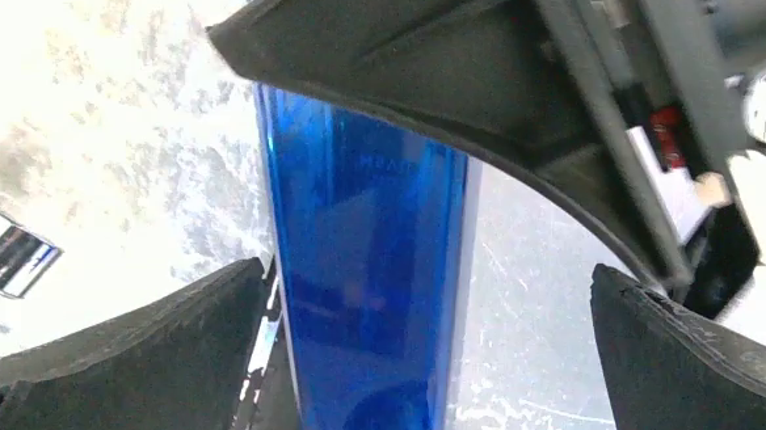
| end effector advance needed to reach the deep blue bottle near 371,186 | 0.022 meters. |
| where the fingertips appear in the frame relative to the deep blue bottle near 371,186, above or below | Below. |
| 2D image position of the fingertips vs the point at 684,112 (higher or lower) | Lower. |
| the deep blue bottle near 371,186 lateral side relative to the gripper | Left. |
